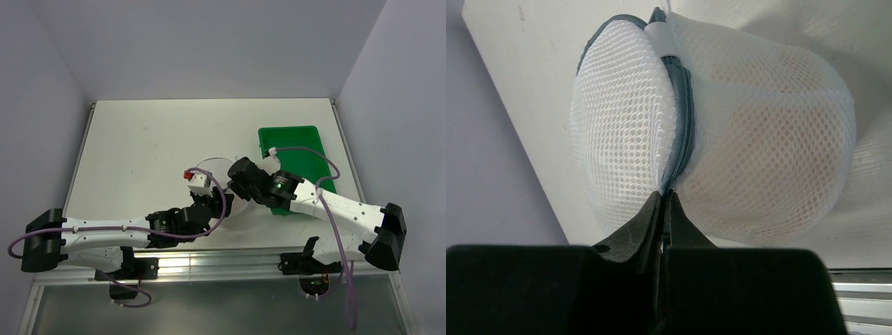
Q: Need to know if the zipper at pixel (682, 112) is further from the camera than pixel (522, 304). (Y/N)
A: Y.
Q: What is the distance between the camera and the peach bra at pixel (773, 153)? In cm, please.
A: 14.3 centimetres.
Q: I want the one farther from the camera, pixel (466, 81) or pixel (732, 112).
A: Pixel (466, 81).
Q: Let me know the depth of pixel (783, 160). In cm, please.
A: 14.6 centimetres.
